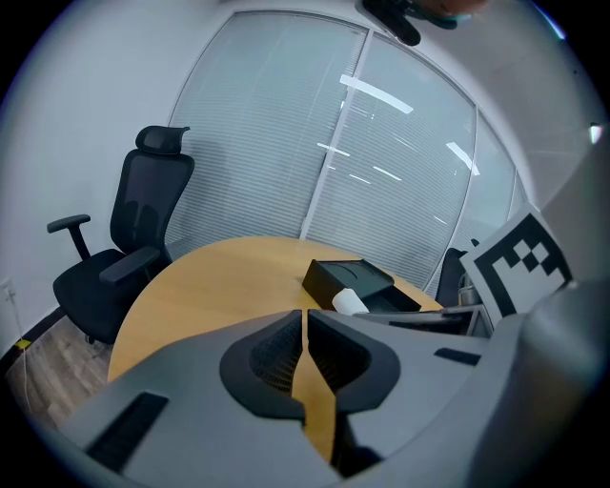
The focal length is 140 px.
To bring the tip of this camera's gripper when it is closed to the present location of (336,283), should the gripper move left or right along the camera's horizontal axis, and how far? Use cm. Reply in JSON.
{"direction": "right", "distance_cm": 5.7}

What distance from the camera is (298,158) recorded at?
26.50 inches

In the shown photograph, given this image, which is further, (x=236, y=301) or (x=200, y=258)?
(x=200, y=258)

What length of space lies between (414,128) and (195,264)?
1.20 meters

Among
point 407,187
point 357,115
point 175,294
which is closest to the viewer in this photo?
point 175,294

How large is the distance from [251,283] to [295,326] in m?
0.23

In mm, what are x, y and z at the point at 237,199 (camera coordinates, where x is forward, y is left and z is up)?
(733, 358, 229)

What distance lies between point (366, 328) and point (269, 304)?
0.22 meters

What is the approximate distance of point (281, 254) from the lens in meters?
0.49

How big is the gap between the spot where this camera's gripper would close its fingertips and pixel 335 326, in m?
0.04

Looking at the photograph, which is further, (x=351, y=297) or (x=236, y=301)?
(x=236, y=301)

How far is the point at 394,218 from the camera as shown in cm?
75.3

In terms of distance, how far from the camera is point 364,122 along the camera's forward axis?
602 millimetres

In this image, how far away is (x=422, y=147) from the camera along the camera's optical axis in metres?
0.62

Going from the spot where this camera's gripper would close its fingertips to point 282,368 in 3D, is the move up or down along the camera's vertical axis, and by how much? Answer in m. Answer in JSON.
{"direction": "down", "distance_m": 0.029}

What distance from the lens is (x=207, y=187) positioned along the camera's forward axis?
0.71m

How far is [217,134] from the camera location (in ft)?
2.04

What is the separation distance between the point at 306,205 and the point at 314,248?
239 millimetres

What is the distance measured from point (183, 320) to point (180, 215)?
2.960 ft

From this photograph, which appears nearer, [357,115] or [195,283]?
[195,283]

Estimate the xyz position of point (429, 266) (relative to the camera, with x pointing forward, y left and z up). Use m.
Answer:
(0.849, -0.923, -0.183)

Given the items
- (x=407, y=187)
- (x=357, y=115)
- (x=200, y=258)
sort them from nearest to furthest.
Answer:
(x=200, y=258)
(x=357, y=115)
(x=407, y=187)

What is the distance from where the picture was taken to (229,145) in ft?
2.11

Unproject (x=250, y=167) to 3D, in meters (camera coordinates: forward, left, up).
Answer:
(0.684, 0.278, 0.391)

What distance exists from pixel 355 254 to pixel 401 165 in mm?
586

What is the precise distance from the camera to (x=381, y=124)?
0.60m

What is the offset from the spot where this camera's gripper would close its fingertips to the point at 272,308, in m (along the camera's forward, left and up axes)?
(0.138, 0.065, -0.070)
